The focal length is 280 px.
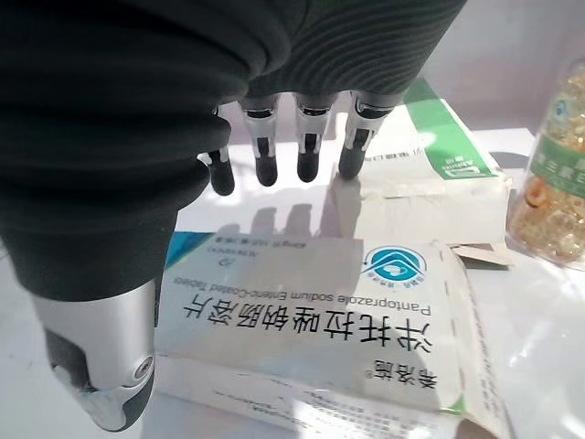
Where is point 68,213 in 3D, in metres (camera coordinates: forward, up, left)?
(0.042, 0.002, 0.033)

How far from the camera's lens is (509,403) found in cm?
8.8

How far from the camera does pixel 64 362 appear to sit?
62mm

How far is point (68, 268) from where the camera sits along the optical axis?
0.161 feet

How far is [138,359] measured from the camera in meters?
0.069

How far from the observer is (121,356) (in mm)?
64

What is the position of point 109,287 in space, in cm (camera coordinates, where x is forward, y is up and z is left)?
(5.4, -1.2, 3.4)

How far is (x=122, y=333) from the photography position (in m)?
0.061

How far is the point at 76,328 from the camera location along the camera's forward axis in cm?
5.7

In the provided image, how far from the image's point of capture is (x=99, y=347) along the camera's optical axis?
6.1 cm

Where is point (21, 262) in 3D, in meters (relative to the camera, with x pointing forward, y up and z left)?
(0.048, -0.007, 0.046)

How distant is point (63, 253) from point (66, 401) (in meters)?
0.116

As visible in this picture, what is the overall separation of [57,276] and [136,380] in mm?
38

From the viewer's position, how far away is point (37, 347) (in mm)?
142
